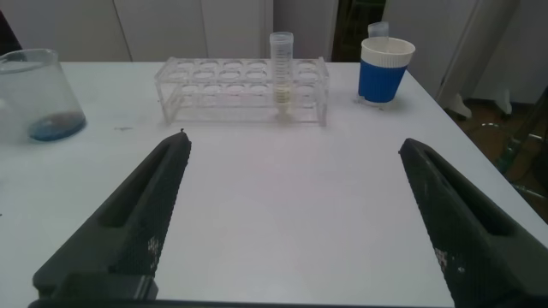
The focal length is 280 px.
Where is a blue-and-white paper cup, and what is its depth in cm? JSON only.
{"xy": [385, 71], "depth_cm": 41.2}
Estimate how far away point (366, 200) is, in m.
0.302
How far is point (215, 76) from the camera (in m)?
0.402
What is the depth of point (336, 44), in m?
2.634
